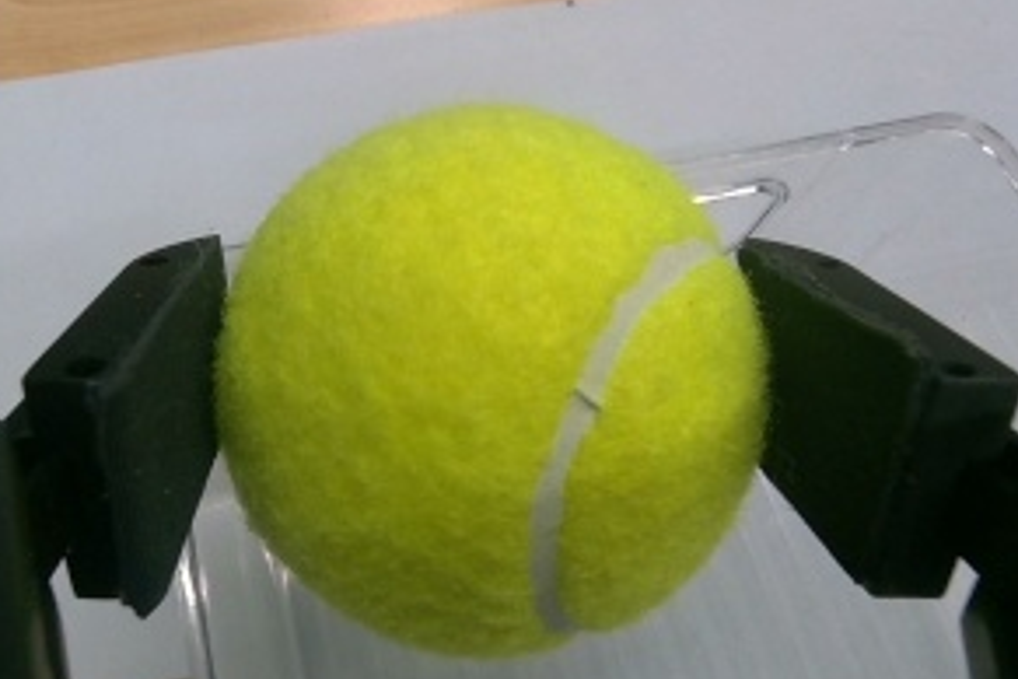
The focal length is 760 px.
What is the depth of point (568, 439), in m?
0.078
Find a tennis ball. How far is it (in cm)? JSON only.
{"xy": [488, 383], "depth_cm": 7.8}
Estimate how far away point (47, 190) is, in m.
0.219
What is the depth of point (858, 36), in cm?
25.5
